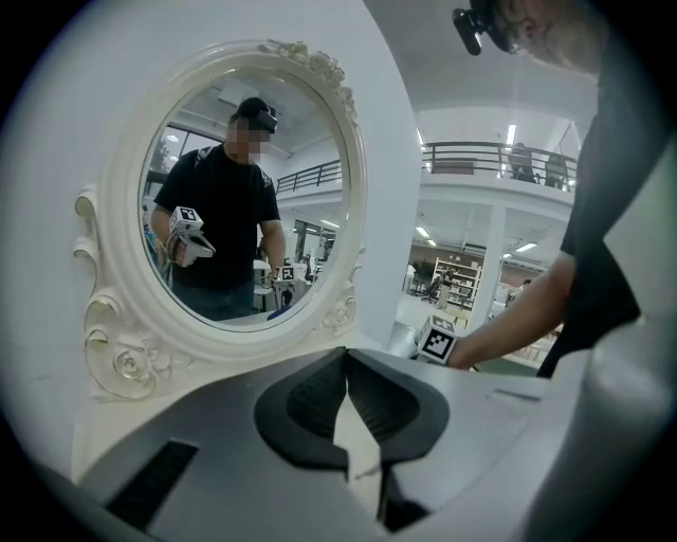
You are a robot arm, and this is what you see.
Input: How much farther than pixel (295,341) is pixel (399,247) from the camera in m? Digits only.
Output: 0.491
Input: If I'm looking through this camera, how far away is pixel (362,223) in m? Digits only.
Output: 0.468
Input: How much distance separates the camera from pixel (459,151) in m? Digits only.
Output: 2.268
